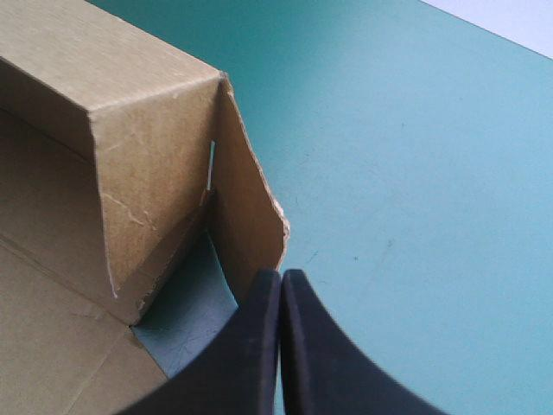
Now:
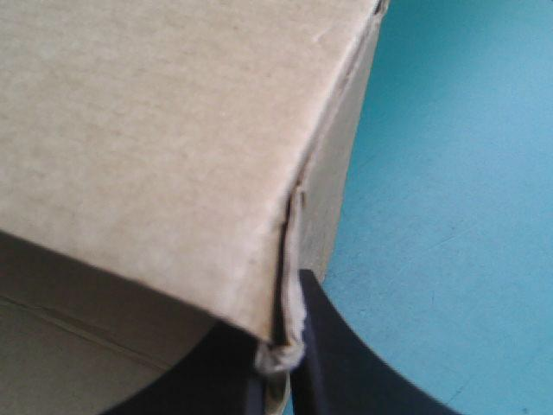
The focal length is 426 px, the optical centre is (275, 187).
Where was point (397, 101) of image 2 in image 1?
[264, 68]
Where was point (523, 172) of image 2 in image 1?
[352, 111]
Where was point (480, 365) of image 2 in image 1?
[327, 236]
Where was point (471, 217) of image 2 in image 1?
[319, 146]
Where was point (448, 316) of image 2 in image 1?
[306, 210]
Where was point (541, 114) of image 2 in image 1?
[364, 69]
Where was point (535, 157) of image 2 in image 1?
[360, 100]
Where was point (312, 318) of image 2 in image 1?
on the gripper
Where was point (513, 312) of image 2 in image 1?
[347, 202]
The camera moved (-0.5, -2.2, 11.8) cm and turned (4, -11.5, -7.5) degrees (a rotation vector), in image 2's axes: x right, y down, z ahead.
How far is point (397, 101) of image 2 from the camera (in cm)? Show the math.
Match in image 1: (264, 68)
Lens distortion: small
Without the rotation = (264, 68) rotated by (-4, 11.5, 7.5) degrees = (363, 103)
Parallax in x = 363 - 397 = -34 px
Pixels from centre = 363 - 275 = 88 px
Depth = (focal length × move right - pixels from centre × move ahead) / parallax = (426 × (-0.5) - 88 × 11.8) / (-34) = (-213 - 1038.4) / (-34) = -1251.4 / (-34) = 36.8 cm
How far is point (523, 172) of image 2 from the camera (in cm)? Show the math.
Match in image 1: (352, 111)
Lens distortion: small
Without the rotation = (352, 111) rotated by (-4, 11.5, 7.5) degrees = (452, 155)
Parallax in x = 452 - 523 = -71 px
Pixels from centre = 452 - 275 = 177 px
Depth = (focal length × move right - pixels from centre × move ahead) / parallax = (426 × (-0.5) - 177 × 11.8) / (-71) = (-213 - 2088.6) / (-71) = -2301.6 / (-71) = 32.4 cm
